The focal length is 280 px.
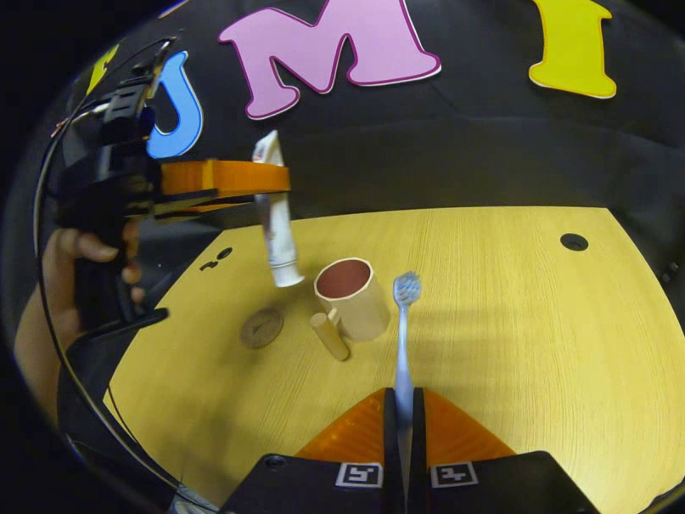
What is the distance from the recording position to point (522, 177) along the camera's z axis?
0.434 m

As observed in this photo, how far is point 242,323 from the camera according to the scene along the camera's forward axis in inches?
19.07

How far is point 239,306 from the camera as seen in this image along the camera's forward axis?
0.530 metres

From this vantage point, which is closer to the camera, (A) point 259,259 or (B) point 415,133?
(B) point 415,133

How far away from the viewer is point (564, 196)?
0.426m

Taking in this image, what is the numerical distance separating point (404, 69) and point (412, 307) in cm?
43.4

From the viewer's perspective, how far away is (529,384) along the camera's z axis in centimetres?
22.2

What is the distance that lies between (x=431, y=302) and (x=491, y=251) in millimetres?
161

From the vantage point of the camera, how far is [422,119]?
16.04 inches

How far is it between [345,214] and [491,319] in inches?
18.41

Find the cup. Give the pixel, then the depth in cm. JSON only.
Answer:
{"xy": [350, 298], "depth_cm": 31.2}

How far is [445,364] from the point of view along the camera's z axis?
0.951 ft

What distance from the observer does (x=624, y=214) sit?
36.8 cm

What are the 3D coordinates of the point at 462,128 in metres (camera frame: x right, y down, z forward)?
(0.195, -0.261, 0.399)

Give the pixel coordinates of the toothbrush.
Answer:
(403, 339)

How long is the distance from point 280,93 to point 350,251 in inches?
15.20

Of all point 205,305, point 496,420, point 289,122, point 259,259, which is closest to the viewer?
point 496,420

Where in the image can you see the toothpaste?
(276, 228)

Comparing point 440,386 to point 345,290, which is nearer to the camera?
point 440,386

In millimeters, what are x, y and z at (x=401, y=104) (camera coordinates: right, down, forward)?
(85, -298, 392)
